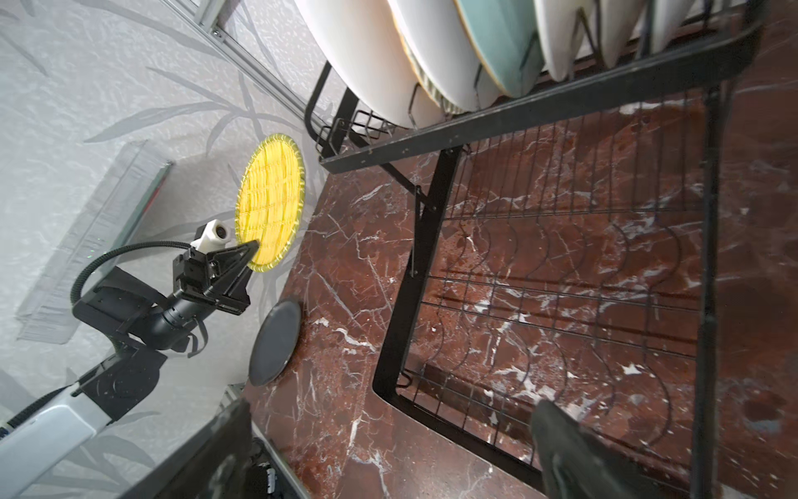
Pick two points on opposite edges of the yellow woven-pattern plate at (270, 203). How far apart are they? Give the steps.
Actual size ≈ 17.5 cm
Edges: (255, 270), (285, 135)
Size in the image = sqrt((285 - 255)^2 + (270 - 135)^2) = 138 px
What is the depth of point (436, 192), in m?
0.429
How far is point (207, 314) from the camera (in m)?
0.403
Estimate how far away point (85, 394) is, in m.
0.331
